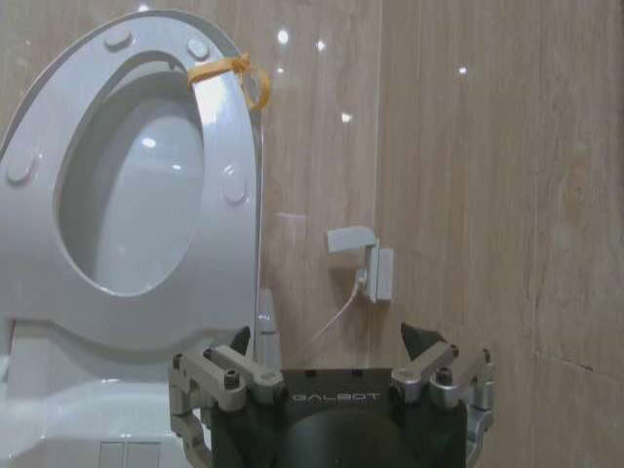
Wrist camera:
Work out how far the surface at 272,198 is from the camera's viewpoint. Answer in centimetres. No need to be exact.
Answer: 75 cm.
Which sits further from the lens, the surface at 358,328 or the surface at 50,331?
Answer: The surface at 358,328.
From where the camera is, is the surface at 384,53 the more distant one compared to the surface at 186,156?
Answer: Yes.
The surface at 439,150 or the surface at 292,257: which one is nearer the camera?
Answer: The surface at 439,150.
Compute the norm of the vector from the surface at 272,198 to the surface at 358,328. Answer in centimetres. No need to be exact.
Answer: 31 cm.
